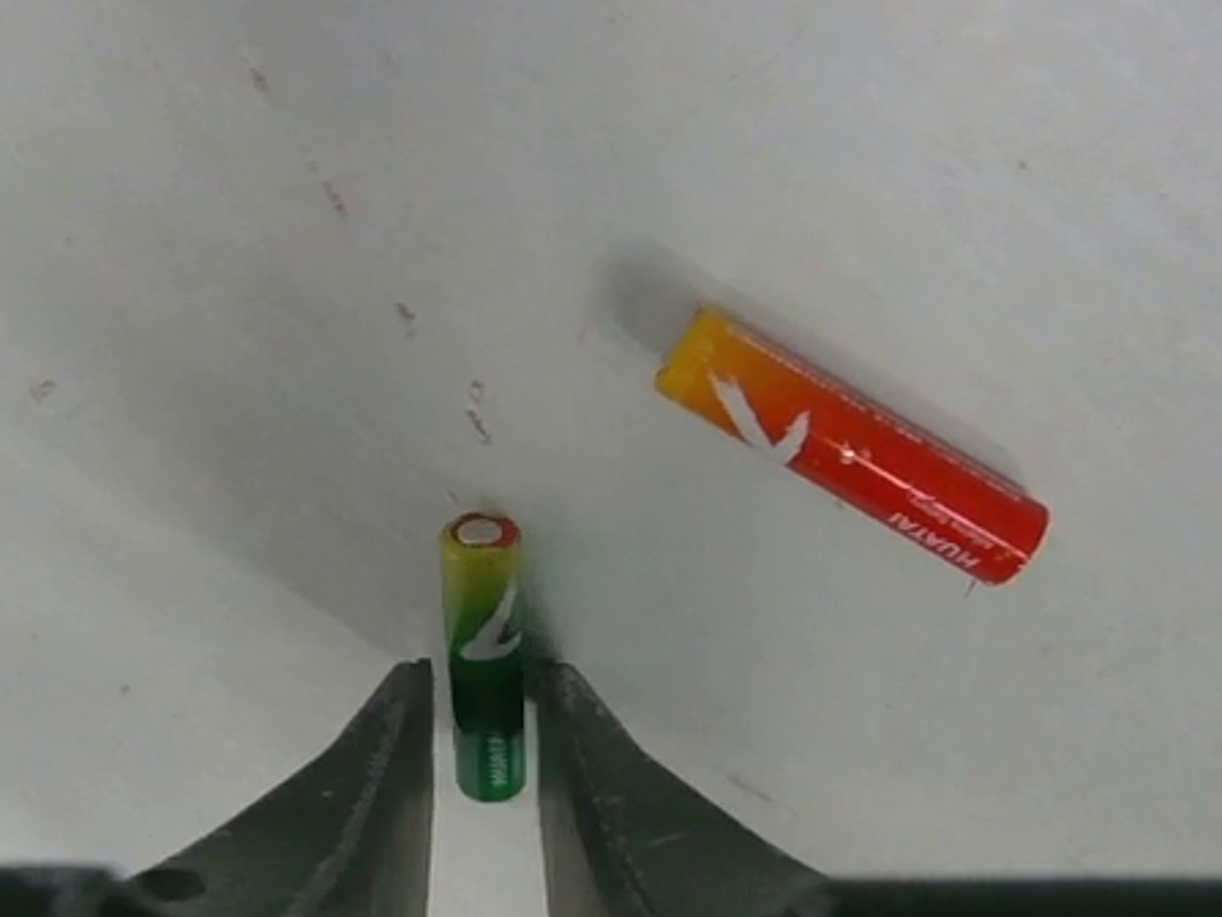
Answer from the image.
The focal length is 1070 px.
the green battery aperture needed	0.010 meters
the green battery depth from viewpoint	0.138 meters
